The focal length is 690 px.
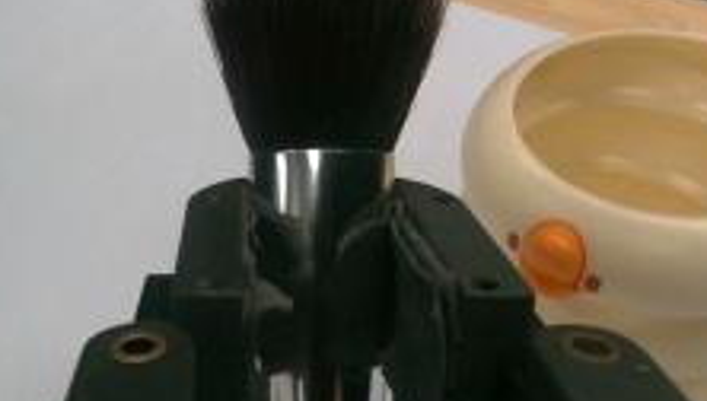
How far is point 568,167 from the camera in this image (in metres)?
0.26

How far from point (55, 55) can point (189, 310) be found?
1.346 ft

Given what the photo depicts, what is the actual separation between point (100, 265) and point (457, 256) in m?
0.26

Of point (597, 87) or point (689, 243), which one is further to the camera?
point (597, 87)

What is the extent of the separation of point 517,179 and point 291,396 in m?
0.12

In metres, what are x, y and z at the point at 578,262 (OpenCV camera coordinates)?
(0.056, 0.016, 0.184)

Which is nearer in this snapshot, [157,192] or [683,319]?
[683,319]

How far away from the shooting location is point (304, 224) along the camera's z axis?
9.3 centimetres

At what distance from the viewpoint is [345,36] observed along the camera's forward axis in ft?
0.29

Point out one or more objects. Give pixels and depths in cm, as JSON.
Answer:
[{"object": "orange button", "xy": [549, 259], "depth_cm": 18.7}, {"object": "makeup brush", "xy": [320, 147], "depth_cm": 9.3}]

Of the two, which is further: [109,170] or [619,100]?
[109,170]

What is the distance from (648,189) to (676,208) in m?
0.01

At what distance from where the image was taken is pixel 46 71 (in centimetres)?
41.7

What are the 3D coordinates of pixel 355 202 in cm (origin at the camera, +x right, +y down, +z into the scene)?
(0.0, 0.0, 9.4)

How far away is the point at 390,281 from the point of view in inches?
3.73

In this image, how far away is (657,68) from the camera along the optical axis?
24.0 centimetres

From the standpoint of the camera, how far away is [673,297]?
184 mm

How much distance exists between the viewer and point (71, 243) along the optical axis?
0.32 meters
